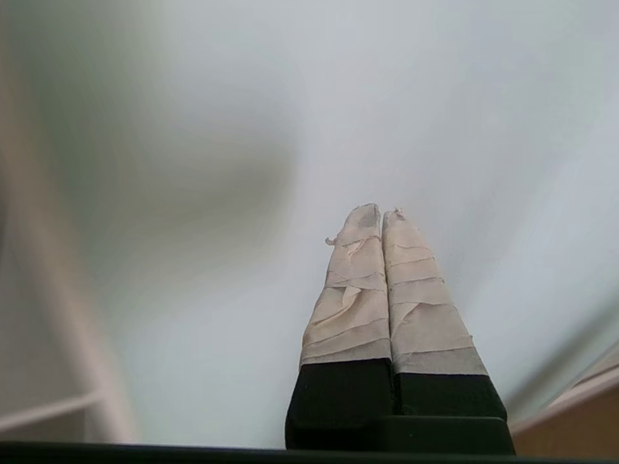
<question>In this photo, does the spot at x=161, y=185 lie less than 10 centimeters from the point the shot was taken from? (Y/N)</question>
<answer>N</answer>
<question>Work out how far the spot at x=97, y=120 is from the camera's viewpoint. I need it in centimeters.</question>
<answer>16.8 centimeters</answer>
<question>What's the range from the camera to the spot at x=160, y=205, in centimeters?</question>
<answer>20.5 centimeters</answer>
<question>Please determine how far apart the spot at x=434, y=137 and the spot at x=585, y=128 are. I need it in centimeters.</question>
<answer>12.6 centimeters</answer>
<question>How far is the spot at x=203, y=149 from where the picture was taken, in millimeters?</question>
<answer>194 millimeters</answer>
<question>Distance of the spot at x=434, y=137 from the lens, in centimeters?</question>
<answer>23.2 centimeters</answer>
